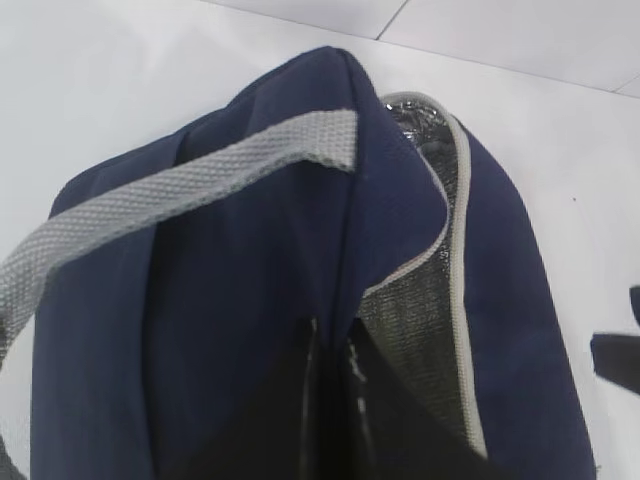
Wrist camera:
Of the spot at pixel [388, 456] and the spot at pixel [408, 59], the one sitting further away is the spot at pixel [408, 59].
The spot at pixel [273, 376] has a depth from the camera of 8.9 centimetres.
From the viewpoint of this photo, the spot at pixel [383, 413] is 7.7 centimetres away.
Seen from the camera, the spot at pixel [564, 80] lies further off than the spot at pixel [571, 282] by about 12.3 centimetres.
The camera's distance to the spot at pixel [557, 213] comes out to 56.6 centimetres.
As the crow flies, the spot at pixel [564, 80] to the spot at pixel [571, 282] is 28.6 centimetres.
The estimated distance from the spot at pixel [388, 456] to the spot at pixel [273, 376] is 2.9 centimetres.
